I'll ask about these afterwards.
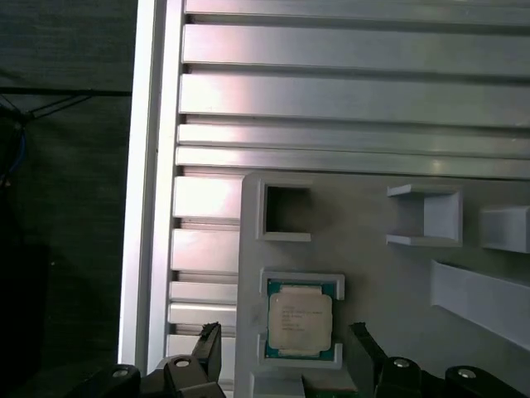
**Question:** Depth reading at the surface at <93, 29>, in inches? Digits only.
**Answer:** 44.7

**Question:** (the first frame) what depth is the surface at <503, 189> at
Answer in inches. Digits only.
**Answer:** 9.5

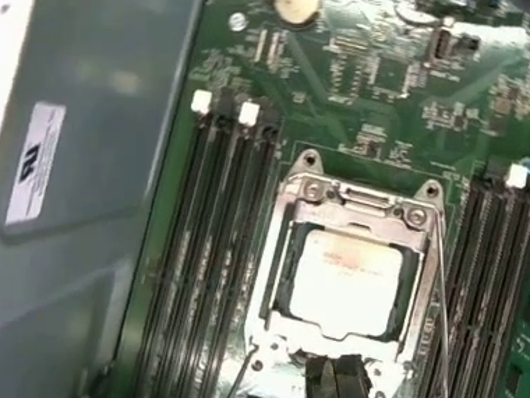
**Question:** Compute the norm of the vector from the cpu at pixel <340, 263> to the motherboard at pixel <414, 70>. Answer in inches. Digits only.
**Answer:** 3.6

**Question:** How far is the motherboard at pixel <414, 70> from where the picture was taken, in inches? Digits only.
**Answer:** 9.4

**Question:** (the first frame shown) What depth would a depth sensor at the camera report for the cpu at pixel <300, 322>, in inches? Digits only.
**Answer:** 8.8

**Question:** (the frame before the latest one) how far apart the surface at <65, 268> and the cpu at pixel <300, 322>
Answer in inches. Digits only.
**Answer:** 43.2

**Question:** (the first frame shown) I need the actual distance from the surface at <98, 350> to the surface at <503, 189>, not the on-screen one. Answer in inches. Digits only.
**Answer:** 47.3

